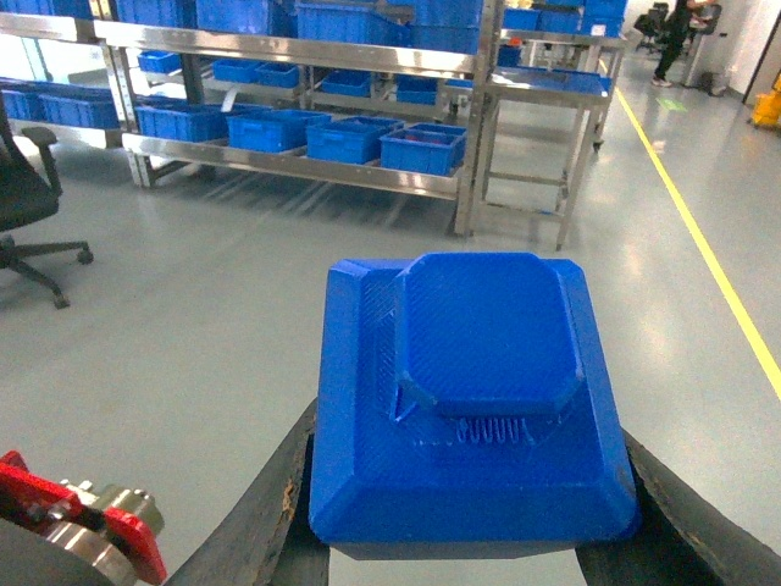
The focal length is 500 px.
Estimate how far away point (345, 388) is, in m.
0.072
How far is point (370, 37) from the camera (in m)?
2.220
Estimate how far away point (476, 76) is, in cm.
218.3
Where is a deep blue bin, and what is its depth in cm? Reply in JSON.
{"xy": [470, 438], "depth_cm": 6.7}
